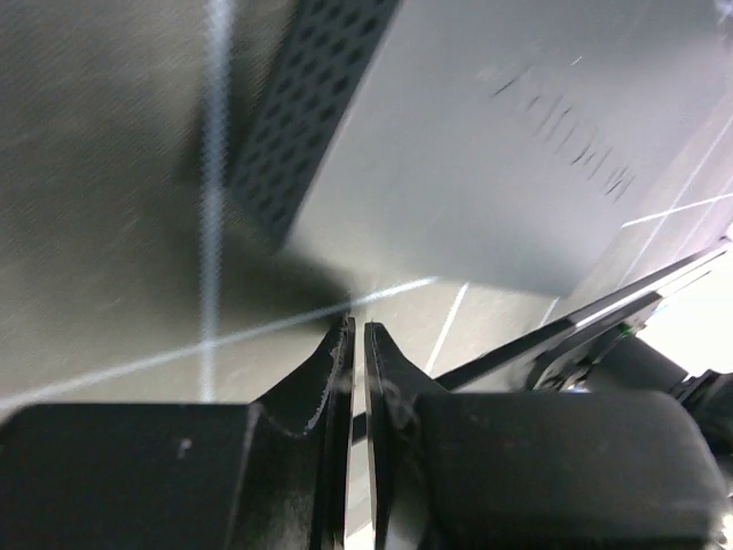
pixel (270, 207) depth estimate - 8.4 cm.
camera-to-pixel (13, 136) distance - 6.9 cm.
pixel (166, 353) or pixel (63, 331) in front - Pixel (63, 331).
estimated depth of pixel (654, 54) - 12.0 cm.
